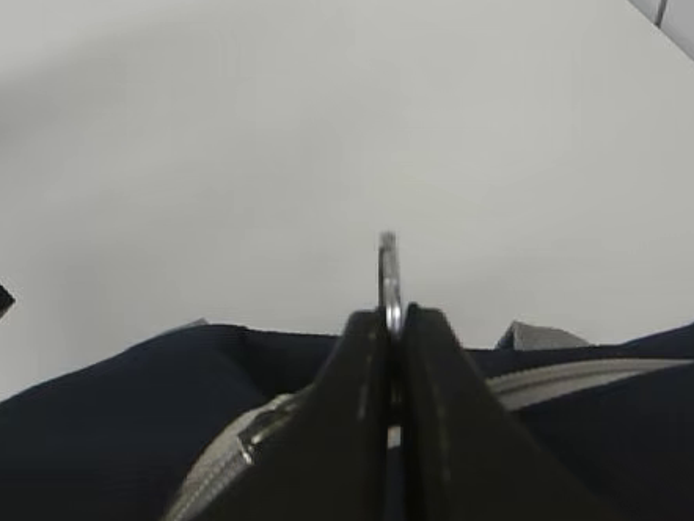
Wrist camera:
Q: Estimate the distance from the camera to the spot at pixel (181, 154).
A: 48.6 centimetres
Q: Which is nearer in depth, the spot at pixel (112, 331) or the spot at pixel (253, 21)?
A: The spot at pixel (112, 331)
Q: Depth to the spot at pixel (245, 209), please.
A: 45.7 centimetres
